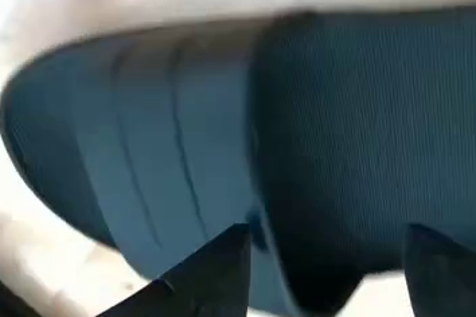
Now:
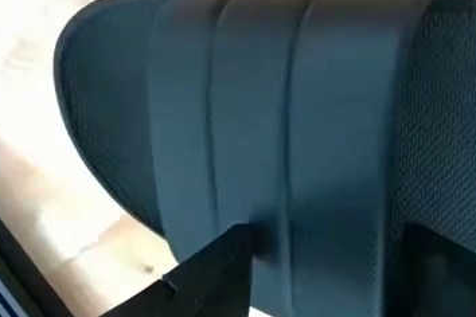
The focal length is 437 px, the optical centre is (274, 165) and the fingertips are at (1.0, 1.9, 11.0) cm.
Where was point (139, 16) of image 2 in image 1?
[58, 78]
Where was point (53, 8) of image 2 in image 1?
out of view
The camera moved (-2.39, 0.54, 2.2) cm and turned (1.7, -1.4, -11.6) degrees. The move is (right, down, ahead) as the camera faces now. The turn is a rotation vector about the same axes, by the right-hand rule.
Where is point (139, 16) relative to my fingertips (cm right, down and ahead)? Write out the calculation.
Match in image 1: (58, 78)
Lens distortion: small
Without the rotation = (58, 78) rotated by (-1.7, 1.4, 11.6) degrees = (93, 52)
Shift in x = 93 − 139 = -46 px
Pixels from centre = 93 − 274 = -181 px
Depth = (focal length × move right − pixels from centre × move ahead) / shift = (437 × (-2.39) − (-181) × 2.2) / (-46) = (-1044.43 − (-398.2)) / (-46) = -646.23 / (-46) = 14.0 cm
Right of the camera = (x − centre x) × depth / focal length = (139 − 274) × 14.0 / 437 = -4.3 cm
Down from the camera = (y − centre y) × depth / focal length = (16 − 165) × 14.0 / 437 = -4.8 cm
From the fingertips = (right, down, depth) − fingertips = (-4.3, -4.8, 14.0) − (1.0, 1.9, 11.0) = (-5.3, -6.7, 3.0) cm
Is that point where the fingertips would close? no
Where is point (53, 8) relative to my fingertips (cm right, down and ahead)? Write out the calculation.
Match in image 1: out of view, so can't triangulate
Depth by eye ≈ 18.9 cm
Right of the camera ≈ -9.7 cm
Down from the camera ≈ -6.9 cm
From the fingertips = (right, down, depth) − fingertips = (-9.7, -6.9, 18.9) − (1.0, 1.9, 11.0) = (-10.7, -8.8, 7.9) cm
Is that point where the fingertips would close? no
